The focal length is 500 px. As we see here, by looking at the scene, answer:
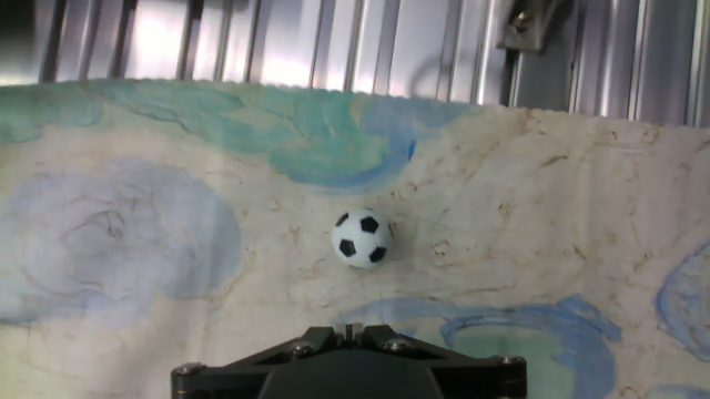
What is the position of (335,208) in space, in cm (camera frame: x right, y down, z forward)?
(-1.3, 0.9, 30.1)

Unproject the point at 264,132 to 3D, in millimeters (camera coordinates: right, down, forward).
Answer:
(-56, -37, 301)

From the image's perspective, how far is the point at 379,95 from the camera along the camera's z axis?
12.08 inches

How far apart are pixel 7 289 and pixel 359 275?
202 millimetres

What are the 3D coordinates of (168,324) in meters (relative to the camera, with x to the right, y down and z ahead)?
(-0.110, 0.075, 0.292)

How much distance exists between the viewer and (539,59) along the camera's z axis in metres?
0.316

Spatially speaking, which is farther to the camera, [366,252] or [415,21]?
[415,21]

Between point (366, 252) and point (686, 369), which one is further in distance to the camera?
point (686, 369)

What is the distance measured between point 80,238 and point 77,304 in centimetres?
3.7

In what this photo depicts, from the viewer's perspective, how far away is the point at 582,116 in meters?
0.313

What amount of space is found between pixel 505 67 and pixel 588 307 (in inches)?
6.17

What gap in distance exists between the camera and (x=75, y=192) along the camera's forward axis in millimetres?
292

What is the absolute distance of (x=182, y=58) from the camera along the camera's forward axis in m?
0.302

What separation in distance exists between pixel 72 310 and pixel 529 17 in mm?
321

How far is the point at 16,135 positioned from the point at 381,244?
21.8cm

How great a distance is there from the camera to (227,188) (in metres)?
0.298

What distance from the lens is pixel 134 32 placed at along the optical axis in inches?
11.87

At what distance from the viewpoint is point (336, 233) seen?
0.906 feet

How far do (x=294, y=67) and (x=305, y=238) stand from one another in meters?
0.105

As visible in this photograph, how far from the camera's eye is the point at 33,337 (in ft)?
0.941

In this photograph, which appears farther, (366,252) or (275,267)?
(275,267)
